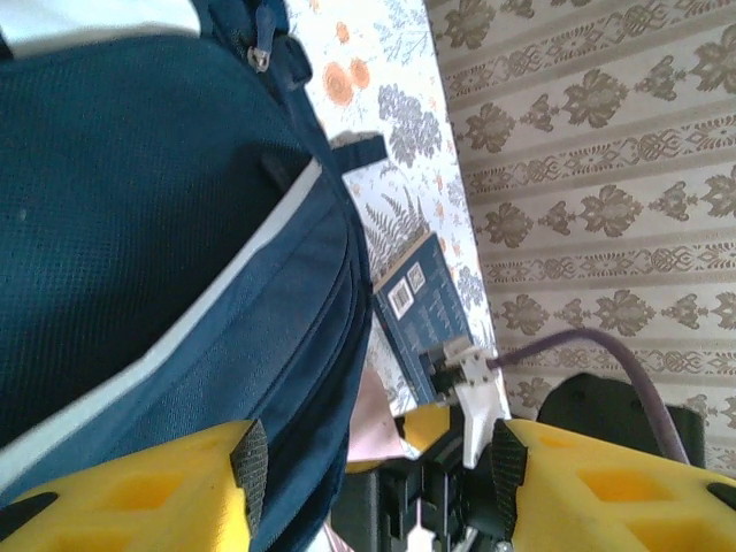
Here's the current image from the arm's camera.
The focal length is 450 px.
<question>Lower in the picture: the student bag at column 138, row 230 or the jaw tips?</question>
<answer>the jaw tips</answer>
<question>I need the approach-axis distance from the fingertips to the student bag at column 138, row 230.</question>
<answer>~10.5 cm</answer>
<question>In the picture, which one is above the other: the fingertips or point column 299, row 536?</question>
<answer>the fingertips</answer>
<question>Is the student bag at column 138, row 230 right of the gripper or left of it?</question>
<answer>left</answer>
